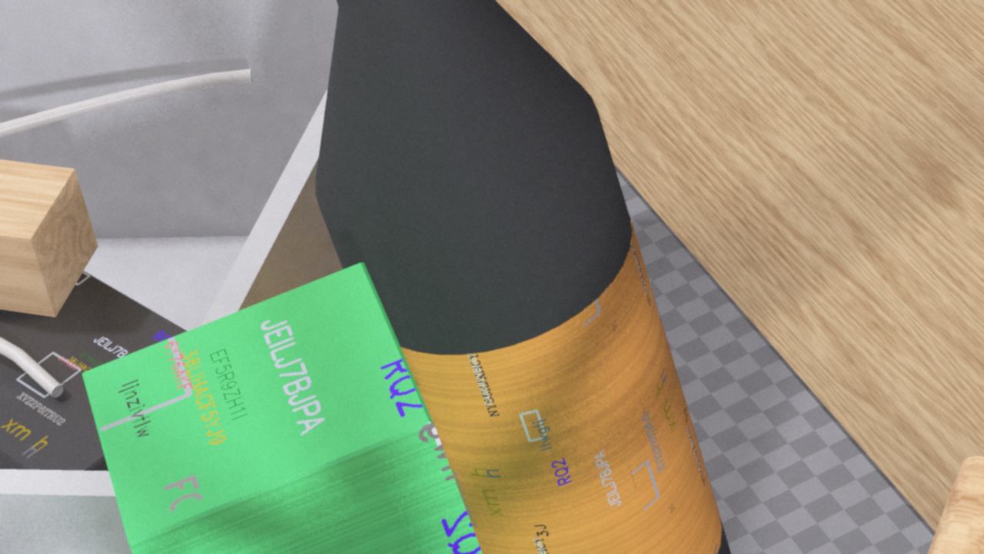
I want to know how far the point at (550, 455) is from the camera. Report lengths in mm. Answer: 763 mm
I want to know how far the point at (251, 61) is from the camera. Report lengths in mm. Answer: 1009 mm
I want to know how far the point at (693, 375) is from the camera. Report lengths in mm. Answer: 945 mm
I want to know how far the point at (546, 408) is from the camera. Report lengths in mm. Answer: 753 mm
